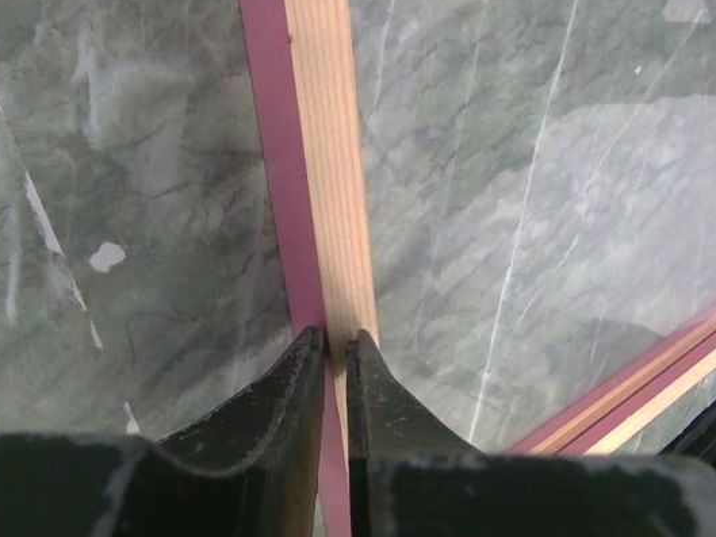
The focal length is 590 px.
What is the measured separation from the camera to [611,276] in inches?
10.25

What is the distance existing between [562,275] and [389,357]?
0.293ft

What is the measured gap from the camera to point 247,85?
0.134 m

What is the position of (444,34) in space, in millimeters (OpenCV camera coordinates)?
(24, -65, 162)

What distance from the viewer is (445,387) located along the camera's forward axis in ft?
0.701

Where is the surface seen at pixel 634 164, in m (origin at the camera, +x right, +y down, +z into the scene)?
(0.115, -0.043, 0.242)

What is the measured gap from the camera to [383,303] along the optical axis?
182 millimetres

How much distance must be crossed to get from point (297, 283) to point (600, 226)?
0.488ft

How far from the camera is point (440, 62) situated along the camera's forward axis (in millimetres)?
165

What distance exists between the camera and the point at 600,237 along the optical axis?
0.803 feet

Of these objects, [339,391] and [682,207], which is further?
[682,207]

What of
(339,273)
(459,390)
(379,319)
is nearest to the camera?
(339,273)

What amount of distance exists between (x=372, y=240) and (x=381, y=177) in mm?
18

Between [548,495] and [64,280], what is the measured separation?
117mm

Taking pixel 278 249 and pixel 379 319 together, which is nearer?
pixel 278 249

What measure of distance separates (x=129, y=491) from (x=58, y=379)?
108 mm

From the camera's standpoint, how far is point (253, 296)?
153mm

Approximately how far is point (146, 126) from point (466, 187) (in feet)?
0.334

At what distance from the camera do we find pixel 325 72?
0.125 metres

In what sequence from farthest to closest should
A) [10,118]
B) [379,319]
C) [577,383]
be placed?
1. [577,383]
2. [379,319]
3. [10,118]

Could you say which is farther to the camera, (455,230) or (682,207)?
(682,207)

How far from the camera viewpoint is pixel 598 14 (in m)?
0.199

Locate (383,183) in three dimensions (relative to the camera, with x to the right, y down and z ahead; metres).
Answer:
(0.007, -0.024, 0.166)
